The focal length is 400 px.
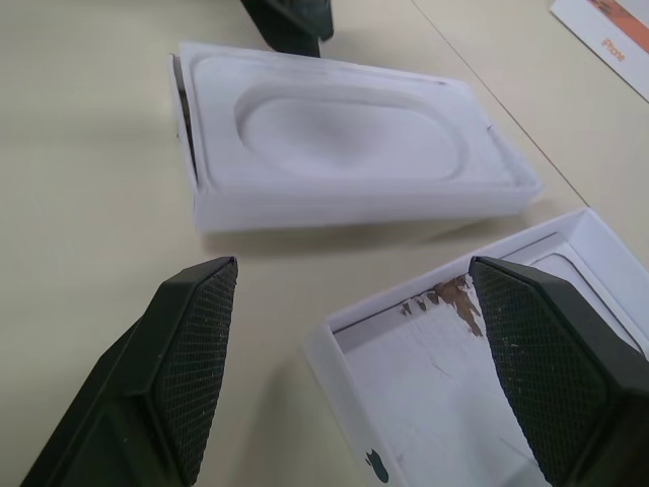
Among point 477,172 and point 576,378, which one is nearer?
point 576,378

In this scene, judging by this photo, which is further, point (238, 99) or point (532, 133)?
point (532, 133)

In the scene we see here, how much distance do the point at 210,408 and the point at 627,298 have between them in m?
0.251

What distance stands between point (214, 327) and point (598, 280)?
0.814 feet

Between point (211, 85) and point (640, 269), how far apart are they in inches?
9.73

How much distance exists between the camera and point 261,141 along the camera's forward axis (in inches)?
7.22

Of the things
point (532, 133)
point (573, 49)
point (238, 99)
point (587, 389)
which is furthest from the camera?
point (573, 49)

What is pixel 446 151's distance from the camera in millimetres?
226

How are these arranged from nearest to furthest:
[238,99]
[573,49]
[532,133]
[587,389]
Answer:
[587,389], [238,99], [532,133], [573,49]

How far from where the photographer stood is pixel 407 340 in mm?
176

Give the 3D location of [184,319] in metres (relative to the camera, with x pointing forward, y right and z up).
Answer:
(0.067, -0.023, -0.013)

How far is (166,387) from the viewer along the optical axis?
0.060 meters

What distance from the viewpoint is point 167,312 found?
0.223 ft

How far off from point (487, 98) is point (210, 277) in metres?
0.315

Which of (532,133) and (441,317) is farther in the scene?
(532,133)

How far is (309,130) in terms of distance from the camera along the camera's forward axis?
7.88 inches

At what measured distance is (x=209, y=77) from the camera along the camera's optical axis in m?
0.186

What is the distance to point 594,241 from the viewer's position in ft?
0.770

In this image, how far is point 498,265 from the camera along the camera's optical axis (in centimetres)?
9.1

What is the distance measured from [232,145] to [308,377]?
0.328 feet

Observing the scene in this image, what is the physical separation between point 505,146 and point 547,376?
200mm

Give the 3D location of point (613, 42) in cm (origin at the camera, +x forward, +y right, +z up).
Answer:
(43.1, 32.0, 21.9)

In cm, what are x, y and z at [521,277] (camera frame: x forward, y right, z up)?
(8.0, 4.1, -0.7)
